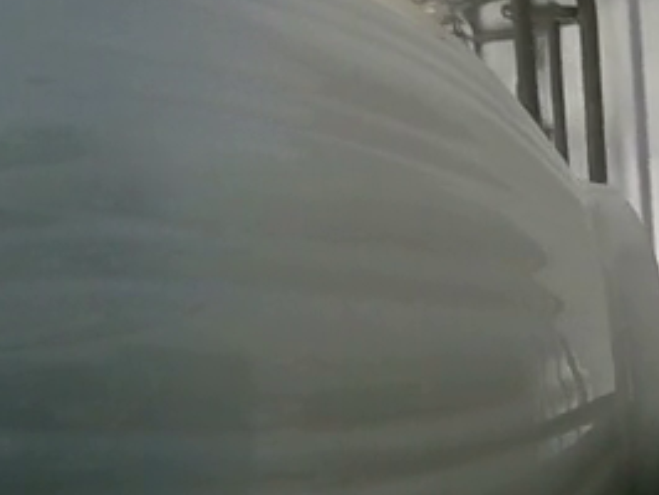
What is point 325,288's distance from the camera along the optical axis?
0.238 feet

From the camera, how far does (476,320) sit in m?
0.078

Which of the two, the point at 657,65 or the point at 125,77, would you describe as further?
the point at 657,65

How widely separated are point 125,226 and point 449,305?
0.025m

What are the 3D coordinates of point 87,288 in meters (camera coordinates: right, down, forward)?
(-0.016, 0.003, 0.068)

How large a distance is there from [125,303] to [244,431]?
0.012 m

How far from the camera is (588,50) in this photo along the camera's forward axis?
34.2 cm

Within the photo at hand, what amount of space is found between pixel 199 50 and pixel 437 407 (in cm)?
3.4

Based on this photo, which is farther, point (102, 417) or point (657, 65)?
point (657, 65)

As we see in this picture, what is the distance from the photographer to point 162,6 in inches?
3.18

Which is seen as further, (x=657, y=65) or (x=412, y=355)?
(x=657, y=65)

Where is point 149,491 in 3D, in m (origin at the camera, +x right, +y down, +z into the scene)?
(-0.011, 0.016, 0.065)

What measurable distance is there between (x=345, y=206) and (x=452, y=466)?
0.021m

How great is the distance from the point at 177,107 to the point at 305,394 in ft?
0.077

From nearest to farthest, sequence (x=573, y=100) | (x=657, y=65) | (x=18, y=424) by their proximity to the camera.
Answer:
1. (x=18, y=424)
2. (x=657, y=65)
3. (x=573, y=100)

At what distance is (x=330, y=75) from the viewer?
0.081m

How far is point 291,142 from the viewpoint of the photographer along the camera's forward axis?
0.076m

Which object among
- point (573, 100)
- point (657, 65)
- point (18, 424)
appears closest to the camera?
point (18, 424)

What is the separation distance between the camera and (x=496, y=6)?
0.366 metres

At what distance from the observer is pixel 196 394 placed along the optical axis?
6.7 cm

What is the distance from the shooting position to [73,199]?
0.070 meters

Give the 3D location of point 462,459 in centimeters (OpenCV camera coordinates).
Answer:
(1.0, 1.6, 7.4)
